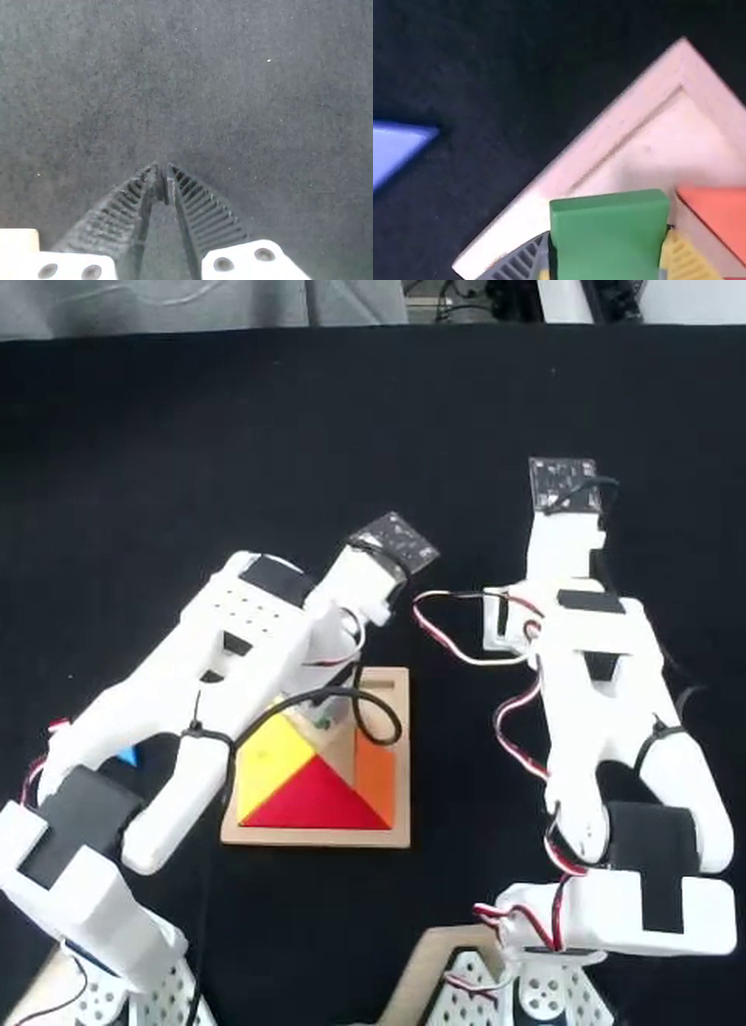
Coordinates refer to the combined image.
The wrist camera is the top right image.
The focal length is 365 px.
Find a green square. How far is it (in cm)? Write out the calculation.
Position in the image: (609, 257)
Endpoints: (553, 252), (663, 239)
Size in the image = sqrt((663 - 553)**2 + (252 - 239)**2) = 111 px
Physical size ~ 3.7 cm
Depth = focal length * physical size / size in the image = 365 * 3.7 / 111 = 12.2 cm
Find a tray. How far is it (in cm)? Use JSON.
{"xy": [575, 171], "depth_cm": 13.3}
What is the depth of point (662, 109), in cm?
12.5
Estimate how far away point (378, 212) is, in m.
0.146
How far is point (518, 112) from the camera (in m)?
0.130
